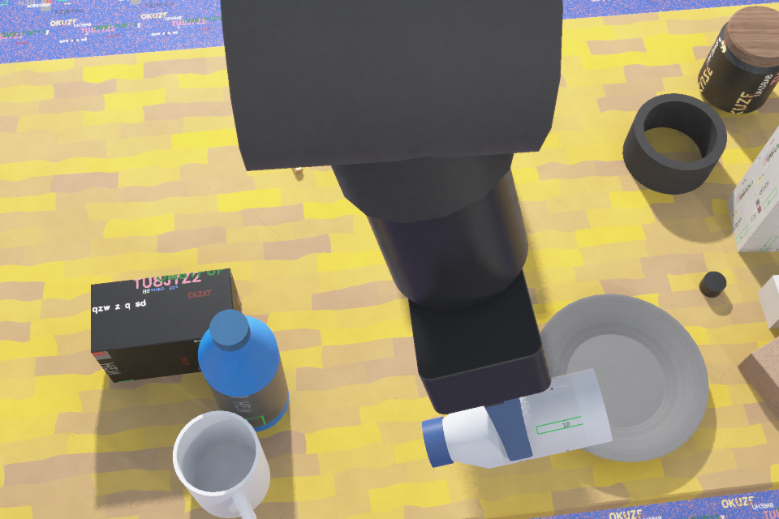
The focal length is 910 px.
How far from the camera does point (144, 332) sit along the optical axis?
798 mm

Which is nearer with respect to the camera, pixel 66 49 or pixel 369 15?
pixel 369 15

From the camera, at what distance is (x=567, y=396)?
55.1 centimetres

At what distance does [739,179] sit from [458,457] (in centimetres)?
56.7

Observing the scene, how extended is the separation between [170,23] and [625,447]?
1.473 meters

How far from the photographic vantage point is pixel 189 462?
0.793m

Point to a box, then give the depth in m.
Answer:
[157,322], 0.802 m

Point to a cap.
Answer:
[712,284]

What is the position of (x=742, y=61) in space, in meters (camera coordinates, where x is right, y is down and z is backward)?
(0.366, -0.206, -0.948)

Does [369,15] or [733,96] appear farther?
[733,96]

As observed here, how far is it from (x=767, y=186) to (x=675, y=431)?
249 millimetres

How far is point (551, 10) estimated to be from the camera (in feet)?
1.022

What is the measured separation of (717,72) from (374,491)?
1.872 ft

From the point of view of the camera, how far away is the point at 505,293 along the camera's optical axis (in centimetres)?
43.7

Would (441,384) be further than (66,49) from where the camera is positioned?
No

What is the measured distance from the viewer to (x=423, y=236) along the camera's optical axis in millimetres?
399

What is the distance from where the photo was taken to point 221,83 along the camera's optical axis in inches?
40.19

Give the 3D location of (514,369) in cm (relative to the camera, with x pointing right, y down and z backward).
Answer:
(5.7, 5.0, -41.5)

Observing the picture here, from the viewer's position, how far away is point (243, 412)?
78.8 centimetres
